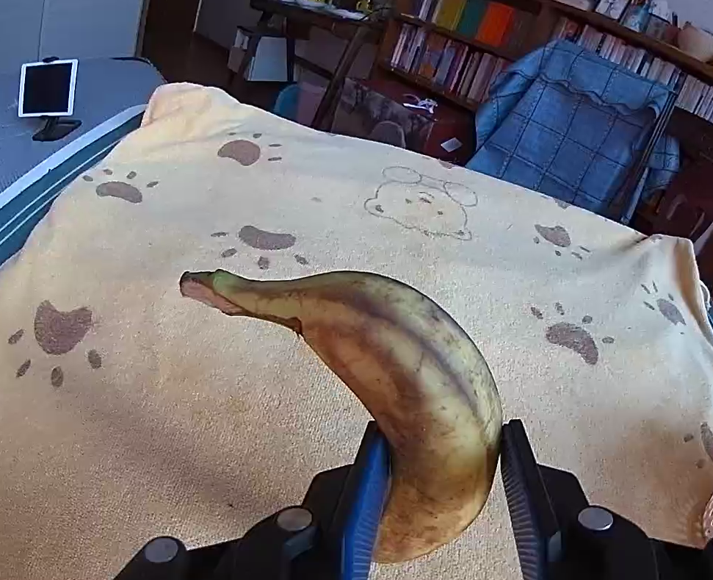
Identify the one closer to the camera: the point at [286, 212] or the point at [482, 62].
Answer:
the point at [286, 212]
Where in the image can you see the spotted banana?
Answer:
[409, 392]
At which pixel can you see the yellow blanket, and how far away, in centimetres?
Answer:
[156, 421], 21 cm
